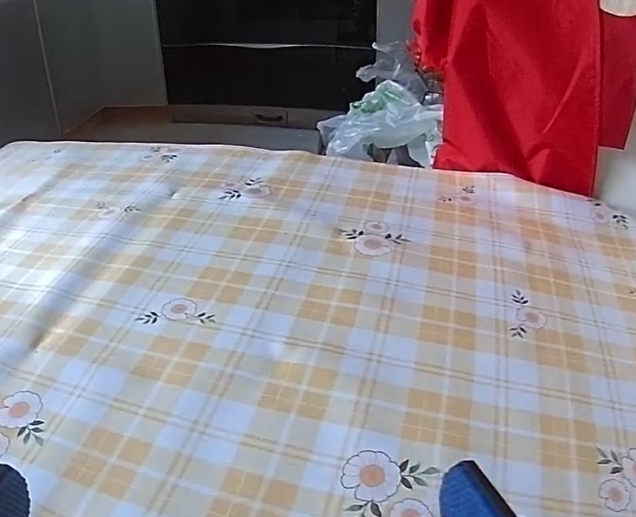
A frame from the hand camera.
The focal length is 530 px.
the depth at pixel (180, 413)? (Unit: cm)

Estimated at 35.7 cm.

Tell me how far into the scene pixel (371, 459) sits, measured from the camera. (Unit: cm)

Somewhere near 33.1 cm.

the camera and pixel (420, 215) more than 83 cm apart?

no

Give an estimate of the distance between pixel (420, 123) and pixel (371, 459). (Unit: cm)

Best guess: 107.2 cm.

